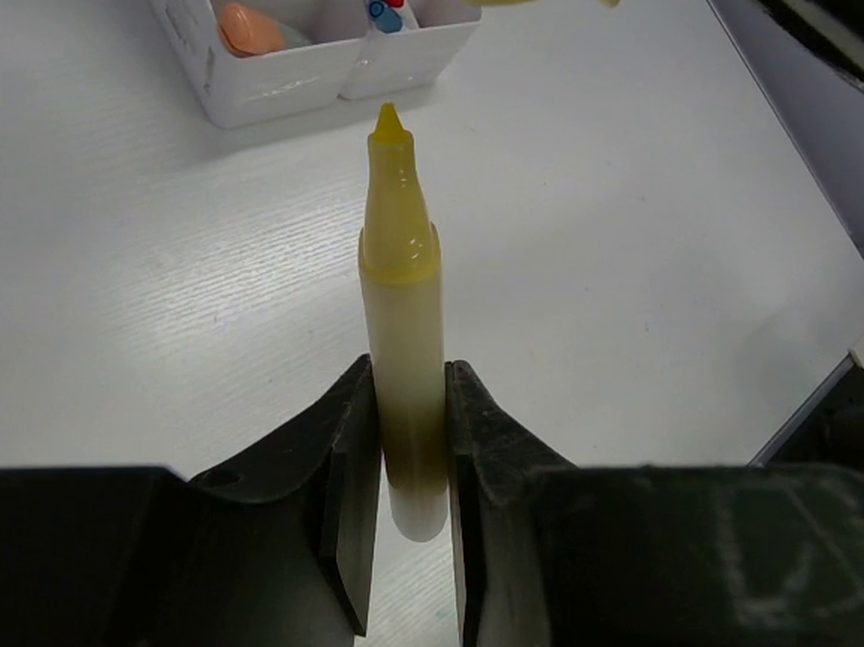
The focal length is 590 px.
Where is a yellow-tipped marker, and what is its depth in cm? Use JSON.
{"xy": [399, 238], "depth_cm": 9.4}
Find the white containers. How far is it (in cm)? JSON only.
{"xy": [277, 87], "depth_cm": 34.8}
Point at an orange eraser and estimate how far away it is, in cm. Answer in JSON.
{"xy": [251, 29], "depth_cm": 29.7}
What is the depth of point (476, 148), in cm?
45.6
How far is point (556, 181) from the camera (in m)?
0.48
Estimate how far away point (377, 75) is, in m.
0.40
